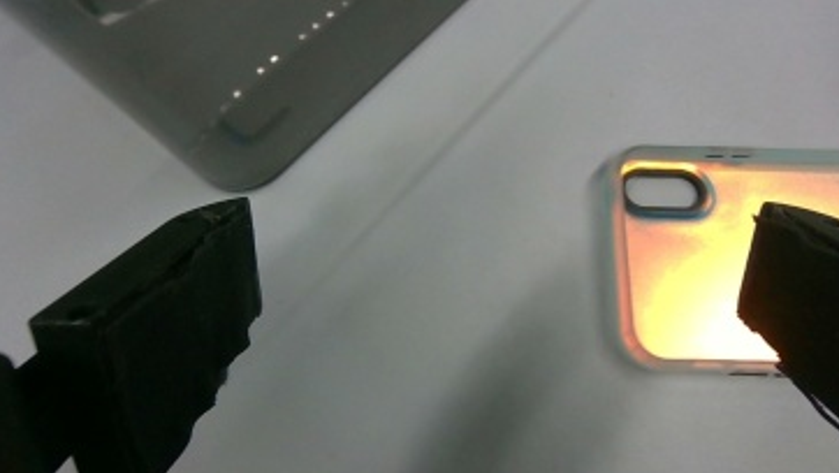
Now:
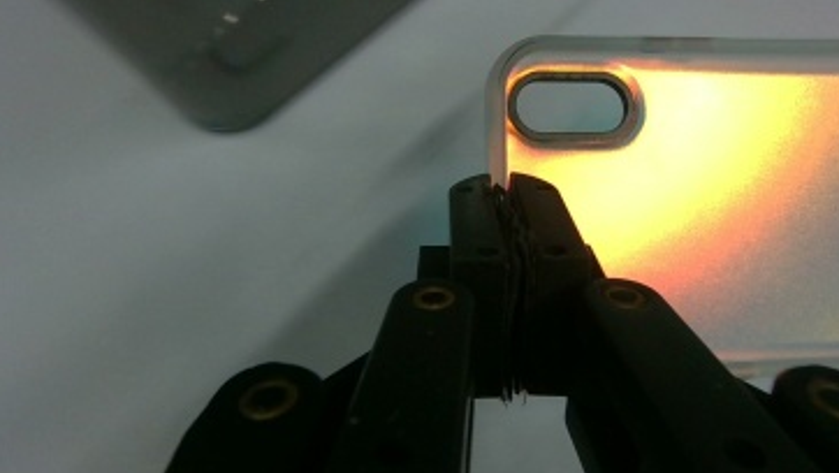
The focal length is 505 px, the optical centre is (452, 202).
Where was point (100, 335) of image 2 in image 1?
hidden
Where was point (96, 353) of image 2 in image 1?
hidden
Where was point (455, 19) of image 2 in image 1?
[432, 78]
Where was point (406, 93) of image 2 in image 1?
[395, 144]
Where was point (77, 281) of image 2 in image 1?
hidden
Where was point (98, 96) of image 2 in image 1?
[128, 169]
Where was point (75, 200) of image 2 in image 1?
hidden
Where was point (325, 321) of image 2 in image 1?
[337, 348]
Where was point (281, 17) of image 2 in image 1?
[282, 89]
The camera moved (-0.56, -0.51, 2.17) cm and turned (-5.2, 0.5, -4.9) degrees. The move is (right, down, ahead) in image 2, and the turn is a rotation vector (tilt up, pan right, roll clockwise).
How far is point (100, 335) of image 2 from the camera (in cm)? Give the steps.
Same point in image 1: hidden, so can't triangulate
Depth ≈ 14.1 cm
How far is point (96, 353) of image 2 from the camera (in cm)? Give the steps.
Same point in image 1: hidden, so can't triangulate
Depth ≈ 14.0 cm
